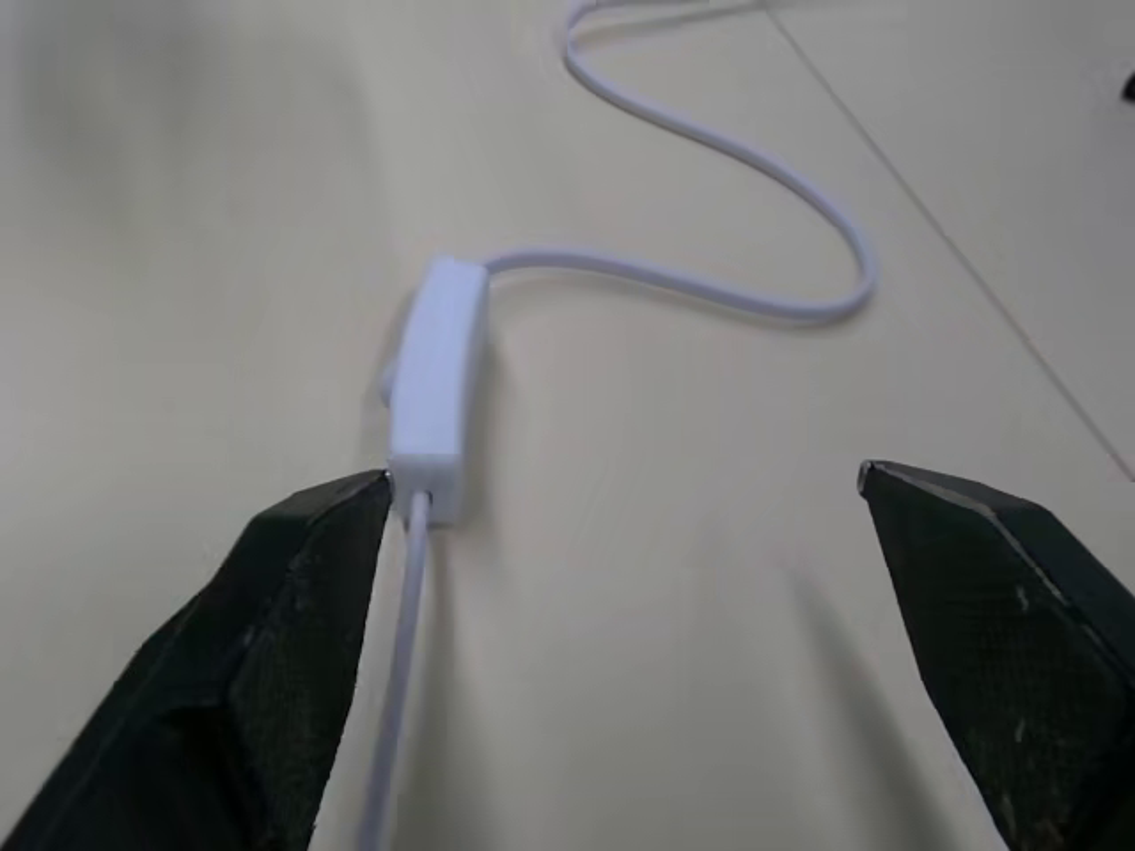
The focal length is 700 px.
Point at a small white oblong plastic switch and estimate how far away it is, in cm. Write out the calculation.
Pixel: (444, 337)
Edge pixels: (394, 383), (475, 394)
Size in the image = sqrt((475 - 394)^2 + (394 - 383)^2) = 82 px
Actual size ≈ 1.7 cm
Distance from the camera = focal length * actual size / size in the image = 700 * 1.7 / 82 = 14.5 cm
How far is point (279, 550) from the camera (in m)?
0.07
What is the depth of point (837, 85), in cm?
29.8
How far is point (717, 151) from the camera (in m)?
0.26
